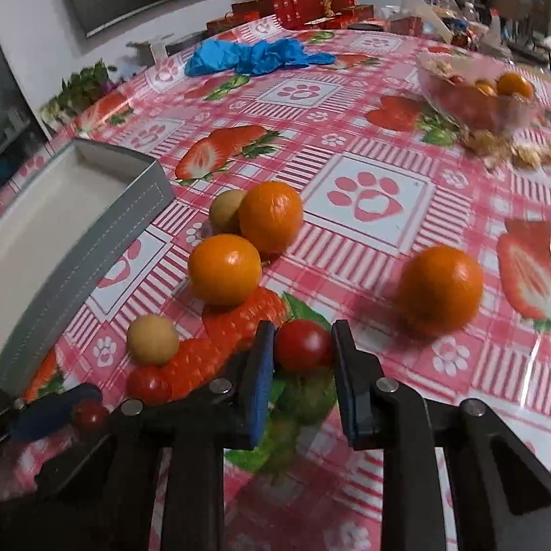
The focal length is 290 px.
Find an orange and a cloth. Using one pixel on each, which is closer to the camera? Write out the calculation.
Orange: at (225, 264), depth ≈ 12.5 cm
Cloth: at (217, 56), depth ≈ 36.8 cm
Compare the depths: 12.5 < 36.8
Answer: orange
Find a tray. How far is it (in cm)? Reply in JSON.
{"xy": [68, 226], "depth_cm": 20.1}
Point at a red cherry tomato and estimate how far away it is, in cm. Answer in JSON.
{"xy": [302, 342], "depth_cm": 10.9}
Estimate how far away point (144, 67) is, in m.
1.388
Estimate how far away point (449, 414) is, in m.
0.068
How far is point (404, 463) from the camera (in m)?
0.049
